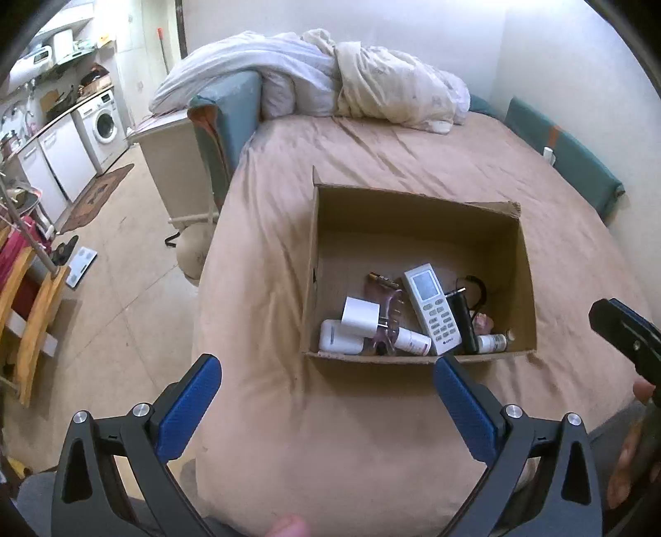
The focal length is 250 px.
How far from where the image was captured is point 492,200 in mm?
537

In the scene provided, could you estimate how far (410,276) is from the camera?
0.325 metres

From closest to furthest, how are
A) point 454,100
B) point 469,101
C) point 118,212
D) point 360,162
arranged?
1. point 360,162
2. point 454,100
3. point 469,101
4. point 118,212

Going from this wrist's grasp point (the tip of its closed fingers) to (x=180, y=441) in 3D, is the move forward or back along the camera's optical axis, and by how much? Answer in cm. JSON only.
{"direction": "back", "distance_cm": 6.6}

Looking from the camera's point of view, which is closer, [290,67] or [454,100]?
[290,67]

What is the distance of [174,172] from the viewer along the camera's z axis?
2.392 ft

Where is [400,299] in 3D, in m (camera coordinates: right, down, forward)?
(0.097, 0.025, 0.331)

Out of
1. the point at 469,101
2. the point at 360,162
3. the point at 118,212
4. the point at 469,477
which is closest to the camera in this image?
the point at 469,477

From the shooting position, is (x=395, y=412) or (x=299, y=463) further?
(x=395, y=412)

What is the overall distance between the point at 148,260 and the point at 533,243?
140.3cm

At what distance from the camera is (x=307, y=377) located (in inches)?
11.29

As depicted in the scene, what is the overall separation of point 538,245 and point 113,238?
1.835m

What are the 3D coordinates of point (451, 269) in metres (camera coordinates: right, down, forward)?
(0.186, -0.017, 0.351)

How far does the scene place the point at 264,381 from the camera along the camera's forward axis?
0.920ft

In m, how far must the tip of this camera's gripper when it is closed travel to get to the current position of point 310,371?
0.178

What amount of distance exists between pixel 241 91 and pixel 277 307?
553mm

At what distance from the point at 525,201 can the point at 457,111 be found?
0.613 m

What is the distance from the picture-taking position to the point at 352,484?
0.213 metres

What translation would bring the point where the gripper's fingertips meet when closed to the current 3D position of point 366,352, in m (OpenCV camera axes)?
(0.048, 0.052, 0.169)

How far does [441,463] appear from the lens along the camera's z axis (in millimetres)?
222

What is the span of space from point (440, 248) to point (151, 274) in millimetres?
1092

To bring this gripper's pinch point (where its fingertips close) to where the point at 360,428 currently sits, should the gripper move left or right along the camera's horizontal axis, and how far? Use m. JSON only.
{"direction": "right", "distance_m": 0.037}

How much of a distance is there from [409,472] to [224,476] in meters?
0.211

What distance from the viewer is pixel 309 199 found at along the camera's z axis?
1.574 feet

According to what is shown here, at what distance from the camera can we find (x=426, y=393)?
10.90 inches

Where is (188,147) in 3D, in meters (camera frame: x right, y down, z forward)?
(-0.450, -0.433, 0.653)
